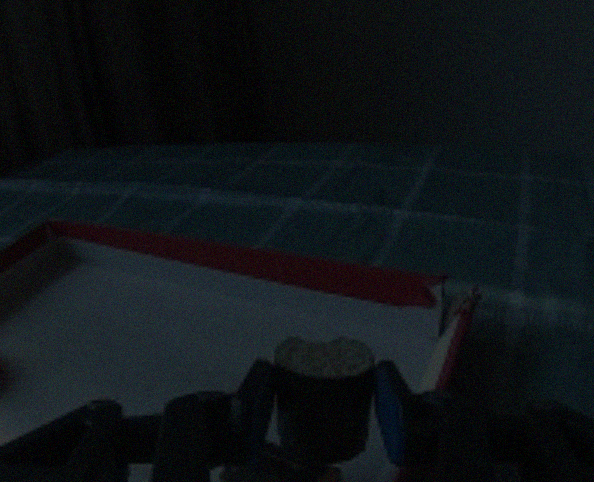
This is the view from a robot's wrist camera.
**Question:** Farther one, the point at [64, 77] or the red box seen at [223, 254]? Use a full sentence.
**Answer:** Between the point at [64, 77] and the red box seen at [223, 254], the one lying at greater depth is the point at [64, 77].

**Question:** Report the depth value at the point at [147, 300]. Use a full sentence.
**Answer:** The camera is separated from the point at [147, 300] by 30.3 centimeters.

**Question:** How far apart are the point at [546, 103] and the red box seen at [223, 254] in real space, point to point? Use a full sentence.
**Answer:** The direct distance between the point at [546, 103] and the red box seen at [223, 254] works out to 82.4 centimeters.

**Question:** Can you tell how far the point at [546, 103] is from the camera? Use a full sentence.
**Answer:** The z-distance from the camera to the point at [546, 103] is 85.1 centimeters.

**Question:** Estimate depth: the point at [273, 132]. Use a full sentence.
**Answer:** From where the picture was taken, the point at [273, 132] is about 133.6 centimeters away.

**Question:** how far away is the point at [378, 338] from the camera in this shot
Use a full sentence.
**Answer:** The estimated depth of the point at [378, 338] from the camera is 24.3 centimeters.

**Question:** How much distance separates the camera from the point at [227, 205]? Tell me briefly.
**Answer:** The point at [227, 205] sits 42.0 centimeters from the camera.

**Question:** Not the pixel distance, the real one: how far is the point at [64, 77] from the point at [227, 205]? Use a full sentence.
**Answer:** The direct distance between the point at [64, 77] and the point at [227, 205] works out to 66.7 centimeters.

